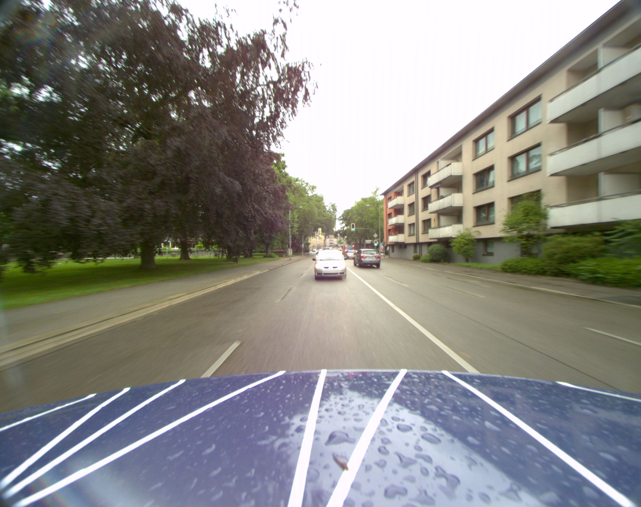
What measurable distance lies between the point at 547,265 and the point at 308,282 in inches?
477

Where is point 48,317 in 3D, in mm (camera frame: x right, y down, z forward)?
(-6560, 1540, 5841)

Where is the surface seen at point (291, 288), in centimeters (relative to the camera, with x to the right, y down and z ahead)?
(-125, 155, 1049)

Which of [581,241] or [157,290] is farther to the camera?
[581,241]

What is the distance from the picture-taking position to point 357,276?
14.2 meters

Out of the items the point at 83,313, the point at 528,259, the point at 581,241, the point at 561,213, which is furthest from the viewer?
the point at 528,259

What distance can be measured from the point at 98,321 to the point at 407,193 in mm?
34195

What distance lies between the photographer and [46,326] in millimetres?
5226

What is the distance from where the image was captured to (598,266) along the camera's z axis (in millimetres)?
9532

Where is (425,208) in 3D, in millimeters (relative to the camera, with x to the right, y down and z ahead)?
(12800, -5444, 28401)

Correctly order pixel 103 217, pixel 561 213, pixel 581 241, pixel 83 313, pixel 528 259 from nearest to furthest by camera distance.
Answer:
1. pixel 83 313
2. pixel 103 217
3. pixel 581 241
4. pixel 561 213
5. pixel 528 259

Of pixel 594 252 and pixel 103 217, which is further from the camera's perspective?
pixel 594 252

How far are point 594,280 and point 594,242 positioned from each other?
67.8 inches

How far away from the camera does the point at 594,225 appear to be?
1017cm

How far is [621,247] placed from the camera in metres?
10.3

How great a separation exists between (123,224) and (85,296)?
3.23 metres

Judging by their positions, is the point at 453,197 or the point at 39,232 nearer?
the point at 39,232

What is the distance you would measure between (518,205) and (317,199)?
62.4m

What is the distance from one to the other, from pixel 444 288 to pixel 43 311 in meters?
13.0

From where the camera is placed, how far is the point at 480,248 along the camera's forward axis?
19.3 metres

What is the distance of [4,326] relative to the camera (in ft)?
17.0

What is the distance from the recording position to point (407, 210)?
3311 centimetres

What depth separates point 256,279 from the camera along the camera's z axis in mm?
14356
